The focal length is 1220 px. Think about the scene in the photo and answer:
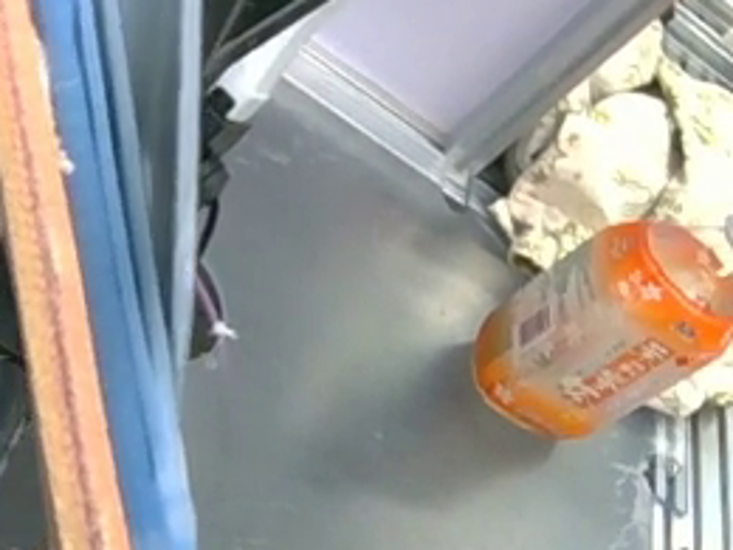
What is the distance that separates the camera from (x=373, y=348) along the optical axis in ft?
2.630

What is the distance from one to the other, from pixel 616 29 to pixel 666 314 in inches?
8.90

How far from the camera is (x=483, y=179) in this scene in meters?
0.978

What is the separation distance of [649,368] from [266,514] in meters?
0.261

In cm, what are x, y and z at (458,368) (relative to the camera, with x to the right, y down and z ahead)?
(5.8, 6.4, 84.6)

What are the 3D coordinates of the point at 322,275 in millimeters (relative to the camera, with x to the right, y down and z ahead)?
(-31, 1, 810)

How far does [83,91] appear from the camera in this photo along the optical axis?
0.317 feet

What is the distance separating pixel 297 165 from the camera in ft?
2.815

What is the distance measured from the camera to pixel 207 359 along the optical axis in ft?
2.303

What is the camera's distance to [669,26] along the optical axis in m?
1.318

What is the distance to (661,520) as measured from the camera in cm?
89.7

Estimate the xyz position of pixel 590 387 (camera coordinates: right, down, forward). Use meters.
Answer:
(0.136, 0.073, 0.797)

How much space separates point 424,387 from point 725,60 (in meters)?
0.678

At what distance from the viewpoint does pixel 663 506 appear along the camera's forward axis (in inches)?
35.78

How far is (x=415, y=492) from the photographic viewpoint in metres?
0.753
